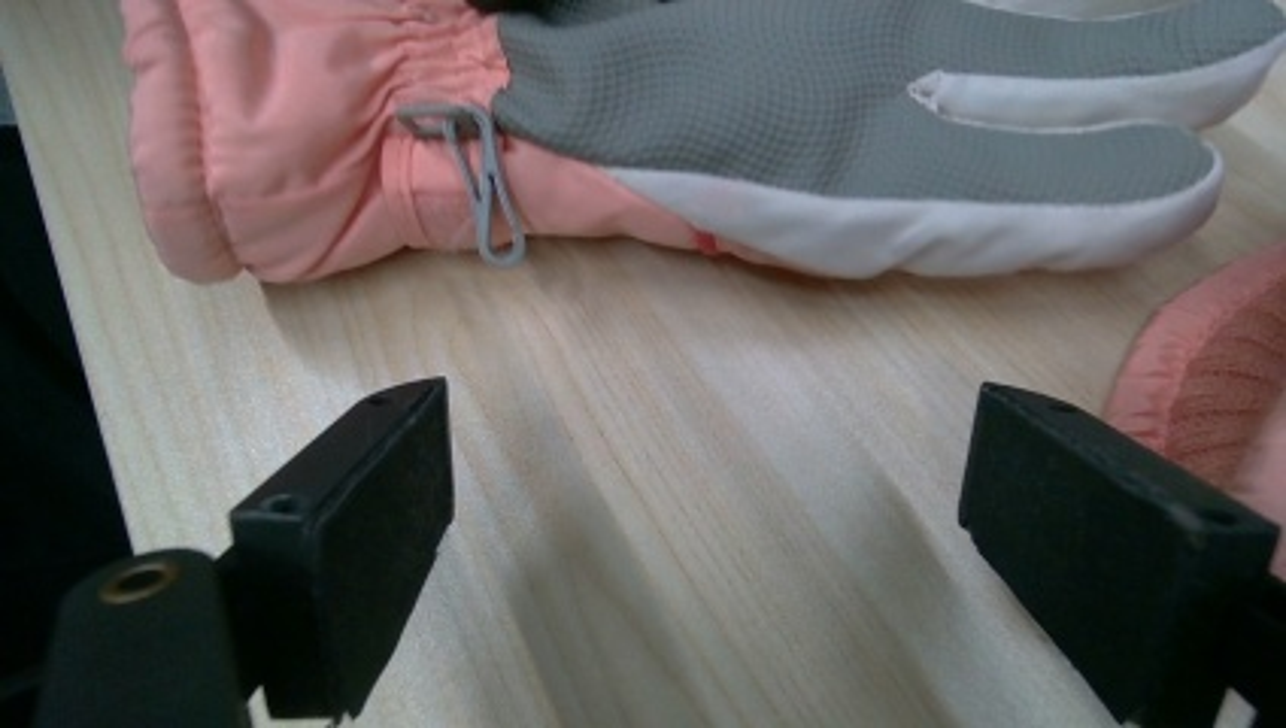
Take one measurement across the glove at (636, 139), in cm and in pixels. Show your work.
Real size ≈ 18.6 cm
Endpoints: (131, 139), (1196, 139)
Size in the image = 1196 - 131 = 1065 px
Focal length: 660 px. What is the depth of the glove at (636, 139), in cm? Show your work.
Distance = focal length * real size / size in the image = 660 * 18.6 / 1065 = 11.5 cm
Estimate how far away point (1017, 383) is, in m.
0.123
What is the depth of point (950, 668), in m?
0.104
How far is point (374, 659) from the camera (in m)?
0.069
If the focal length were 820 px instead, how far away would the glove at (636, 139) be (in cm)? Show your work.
Distance = focal length * real size / size in the image = 820 * 18.6 / 1065 = 14.3 cm
